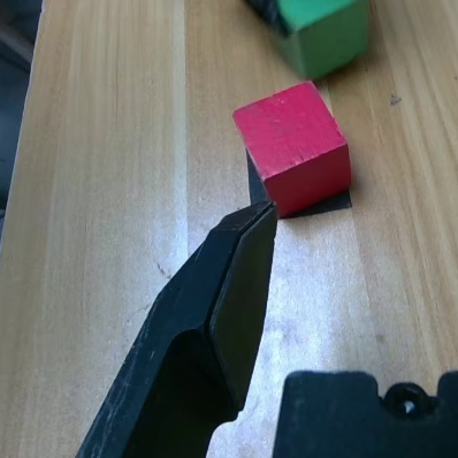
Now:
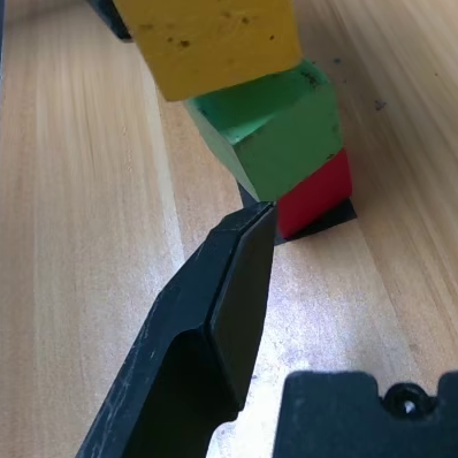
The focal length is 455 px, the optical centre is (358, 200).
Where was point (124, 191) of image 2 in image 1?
[142, 144]
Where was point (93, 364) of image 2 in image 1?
[93, 299]
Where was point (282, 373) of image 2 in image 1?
hidden
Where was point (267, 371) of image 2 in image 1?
hidden
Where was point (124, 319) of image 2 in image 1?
[125, 264]
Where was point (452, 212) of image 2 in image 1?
[442, 218]
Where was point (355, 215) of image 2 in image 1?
[350, 205]
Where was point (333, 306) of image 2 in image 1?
[314, 287]
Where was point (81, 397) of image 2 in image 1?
[78, 327]
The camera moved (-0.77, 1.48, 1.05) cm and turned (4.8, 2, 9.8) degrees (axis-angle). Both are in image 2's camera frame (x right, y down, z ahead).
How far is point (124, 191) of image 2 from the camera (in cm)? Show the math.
Same point in image 1: (142, 144)
Lens distortion: small
With the camera's turn undone = (142, 144) rotated by (-4.8, -2, -9.8) degrees = (120, 221)
Disparity in y = 221 − 191 = 30 px
Pixels from centre = 221 − 200 = 21 px
Depth = (focal length × move down − pixels from centre × move ahead) ÷ disparity = (455 × 1.48 − 21 × 1.05) ÷ 30 = (673.4 − 22.05) ÷ 30 = 651.35 ÷ 30 = 21.7 cm
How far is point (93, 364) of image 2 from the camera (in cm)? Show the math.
Same point in image 1: (93, 299)
Lens distortion: small
With the camera's turn undone = (93, 299) rotated by (-4.8, -2, -9.8) degrees = (89, 390)
Disparity in y = 390 − 364 = 26 px
Pixels from centre = 390 − 200 = 190 px
Depth = (focal length × move down − pixels from centre × move ahead) ÷ disparity = (455 × 1.48 − 190 × 1.05) ÷ 26 = (673.4 − 199.5) ÷ 26 = 473.9 ÷ 26 = 18.2 cm
